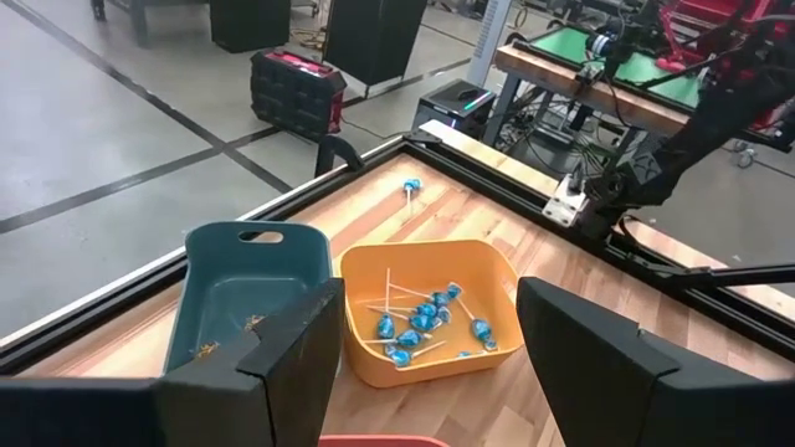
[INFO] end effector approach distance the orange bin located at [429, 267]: 35.4cm
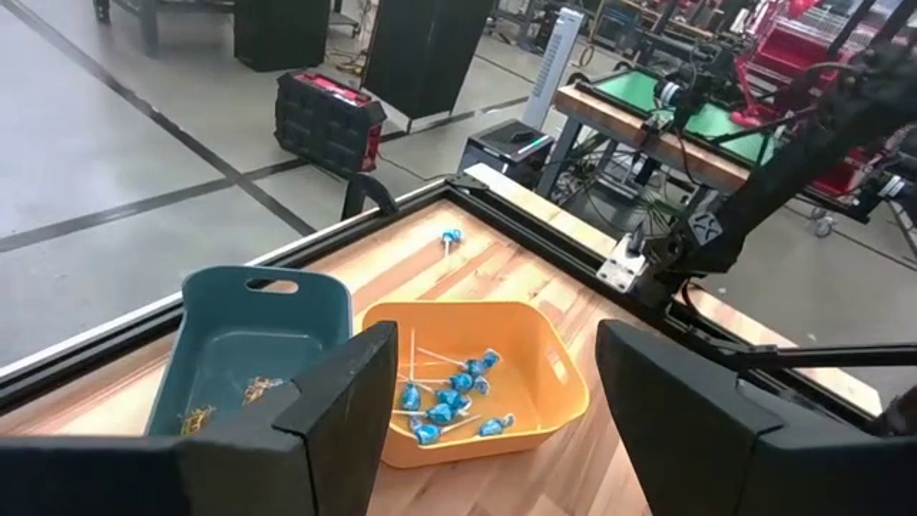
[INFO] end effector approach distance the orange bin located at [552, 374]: 31.4cm
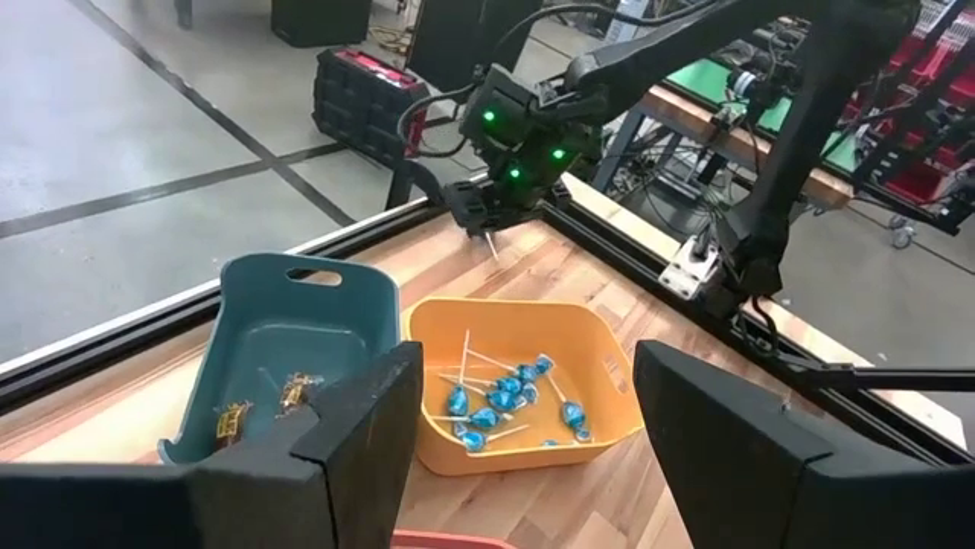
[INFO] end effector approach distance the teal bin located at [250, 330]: 30.6cm
